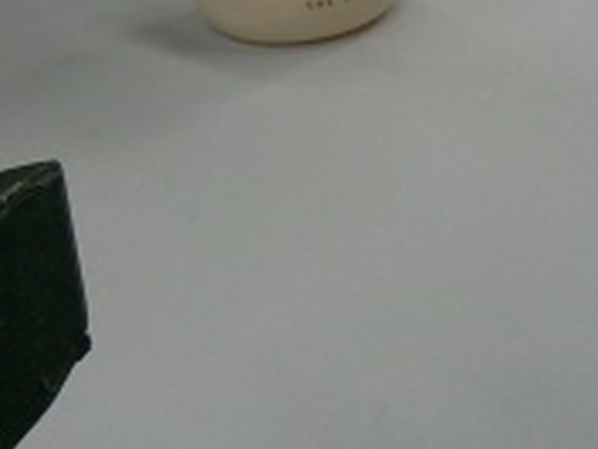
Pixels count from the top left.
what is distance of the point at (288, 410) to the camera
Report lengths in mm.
176 millimeters or so.
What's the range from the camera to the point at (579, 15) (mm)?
It's 335 millimeters away.
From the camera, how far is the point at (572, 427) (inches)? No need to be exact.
Approximately 6 inches.
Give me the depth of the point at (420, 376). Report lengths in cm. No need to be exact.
I'd say 18 centimeters.
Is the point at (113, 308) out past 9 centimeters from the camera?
yes
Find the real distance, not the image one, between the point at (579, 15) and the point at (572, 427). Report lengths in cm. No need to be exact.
I get 24 centimeters.
